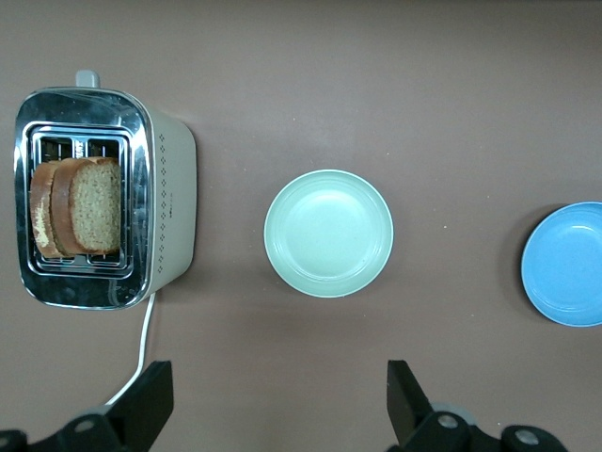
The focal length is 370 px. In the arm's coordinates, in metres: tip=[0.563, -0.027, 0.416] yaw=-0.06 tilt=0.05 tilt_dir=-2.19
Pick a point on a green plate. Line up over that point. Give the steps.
Green plate: pixel (329, 223)
Where the gripper would land: (304, 234)
Error right in the image ≈ 0.040 m
Error up in the image ≈ 0.016 m
Image right, in the arm's axes = (cos(yaw), sin(yaw)) = (cos(-0.06), sin(-0.06)) = (0.998, -0.060)
Image up, in the arm's axes = (-sin(yaw), cos(yaw)) = (0.060, 0.998)
Move = error right × image right + error up × image up = 0.040 × (0.998, -0.060) + 0.016 × (0.060, 0.998) = (0.041, 0.014) m
New position = tip + move = (0.563, -0.027) + (0.041, 0.014) = (0.604, -0.013) m
Length of the move = √(0.041² + 0.014²) = 0.043 m
Already lined up (within 0.02 m)? 0.043 ≥ 0.02, so no
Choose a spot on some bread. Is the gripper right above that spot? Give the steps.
Bread: pixel (87, 185)
Where the gripper would land: (304, 234)
Error right in the image ≈ -0.220 m
Error up in the image ≈ 0.084 m
Image right, in the arm's axes = (cos(yaw), sin(yaw)) = (cos(-0.06), sin(-0.06)) = (0.998, -0.060)
Image up, in the arm's axes = (-sin(yaw), cos(yaw)) = (0.060, 0.998)
Move = error right × image right + error up × image up = -0.220 × (0.998, -0.060) + 0.084 × (0.060, 0.998) = (-0.215, 0.097) m
New position = tip + move = (0.563, -0.027) + (-0.215, 0.097) = (0.348, 0.070) m
Length of the move = √((-0.215)² + 0.097²) = 0.236 m
Lined up (within 0.02 m)? 0.236 ≥ 0.02, so no
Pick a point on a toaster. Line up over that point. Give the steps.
Toaster: pixel (85, 120)
Where the gripper would land: (304, 234)
Error right in the image ≈ -0.230 m
Error up in the image ≈ 0.155 m
Image right, in the arm's axes = (cos(yaw), sin(yaw)) = (cos(-0.06), sin(-0.06)) = (0.998, -0.060)
Image up, in the arm's axes = (-sin(yaw), cos(yaw)) = (0.060, 0.998)
Move = error right × image right + error up × image up = -0.230 × (0.998, -0.060) + 0.155 × (0.060, 0.998) = (-0.220, 0.168) m
New position = tip + move = (0.563, -0.027) + (-0.220, 0.168) = (0.343, 0.141) m
Length of the move = √((-0.220)² + 0.168²) = 0.277 m
Already lined up (within 0.02 m)? 0.277 ≥ 0.02, so no
